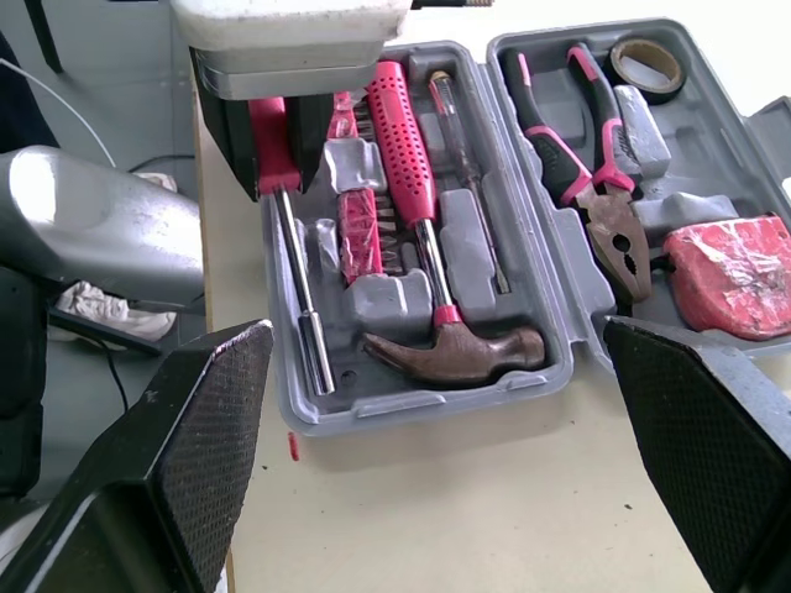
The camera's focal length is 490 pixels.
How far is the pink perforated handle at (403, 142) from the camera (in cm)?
25.1
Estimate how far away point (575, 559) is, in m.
0.18
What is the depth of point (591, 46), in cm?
27.5
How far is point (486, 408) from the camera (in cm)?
20.2
